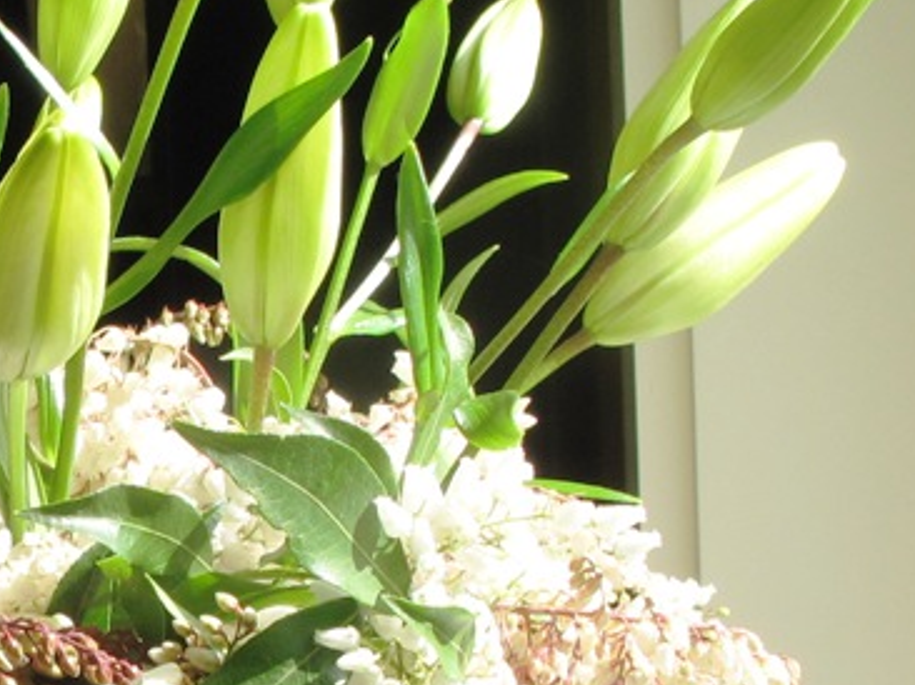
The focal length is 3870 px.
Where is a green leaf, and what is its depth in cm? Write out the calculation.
Location: (246, 163)
Edges: (106, 311), (366, 38)
Size in the image = √((366 - 106)² + (311 - 38)²) = 377 px
Actual size ≈ 8.7 cm
Depth = focal length × actual size / size in the image = 3870 × 8.7 / 377 = 89.3 cm
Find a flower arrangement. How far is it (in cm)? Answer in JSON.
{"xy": [38, 546], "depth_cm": 95.3}
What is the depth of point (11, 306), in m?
0.872
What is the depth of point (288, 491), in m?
0.872
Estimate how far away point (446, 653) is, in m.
0.852
